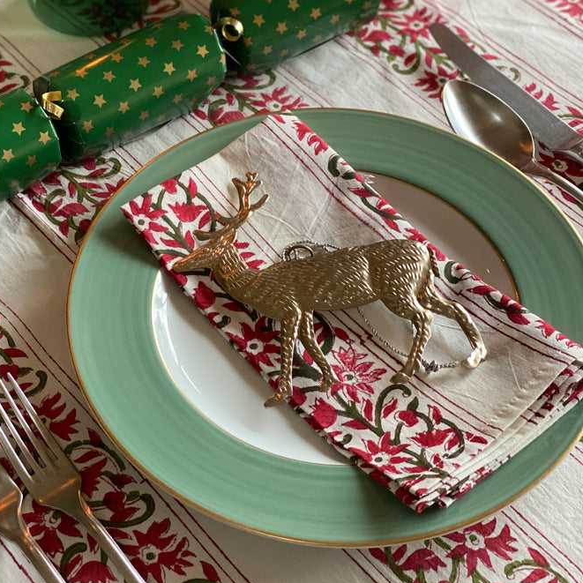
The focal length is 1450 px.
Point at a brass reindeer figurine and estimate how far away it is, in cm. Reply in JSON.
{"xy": [330, 288], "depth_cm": 72.5}
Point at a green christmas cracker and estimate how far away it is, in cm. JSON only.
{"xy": [132, 84], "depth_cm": 82.3}
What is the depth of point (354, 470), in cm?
68.4
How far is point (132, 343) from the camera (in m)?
0.721
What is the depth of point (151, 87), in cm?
82.7
